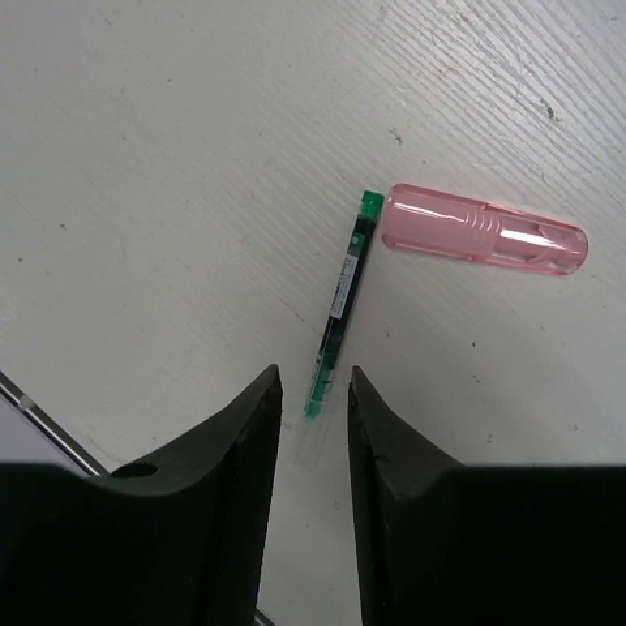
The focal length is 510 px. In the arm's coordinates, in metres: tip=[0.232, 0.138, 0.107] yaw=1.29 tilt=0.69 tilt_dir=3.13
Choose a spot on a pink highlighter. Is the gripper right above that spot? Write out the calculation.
Pink highlighter: at (485, 243)
Spot straight below the gripper: (365, 310)
Offset right in the picture ≈ 0.051 m
Offset up in the picture ≈ 0.035 m
Picture right, in the arm's axes = (cos(yaw), sin(yaw)) = (cos(1.29), sin(1.29)) = (0.277, 0.961)
Picture up, in the arm's axes = (-sin(yaw), cos(yaw)) = (-0.961, 0.277)
Move = offset right · picture right + offset up · picture up = 0.051 · (0.277, 0.961) + 0.035 · (-0.961, 0.277) = (-0.020, 0.059) m
Target = tip + move = (0.232, 0.138) + (-0.020, 0.059) = (0.212, 0.197) m
Distance to move = √((-0.020)² + 0.059²) = 0.062 m
Lined up (within 0.02 m)? 0.062 ≥ 0.02, so no
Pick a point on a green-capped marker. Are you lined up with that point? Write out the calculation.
Green-capped marker: at (341, 294)
Spot straight below the gripper: (365, 310)
Offset right in the picture ≈ -0.010 m
Offset up in the picture ≈ 0.010 m
Picture right, in the arm's axes = (cos(yaw), sin(yaw)) = (cos(1.29), sin(1.29)) = (0.277, 0.961)
Picture up, in the arm's axes = (-sin(yaw), cos(yaw)) = (-0.961, 0.277)
Move = offset right · picture right + offset up · picture up = -0.010 · (0.277, 0.961) + 0.010 · (-0.961, 0.277) = (-0.012, -0.007) m
Target = tip + move = (0.232, 0.138) + (-0.012, -0.007) = (0.220, 0.131) m
Distance to move = √((-0.012)² + (-0.007)²) = 0.014 m
Lined up (within 0.02 m)? 0.014 < 0.02, so yes
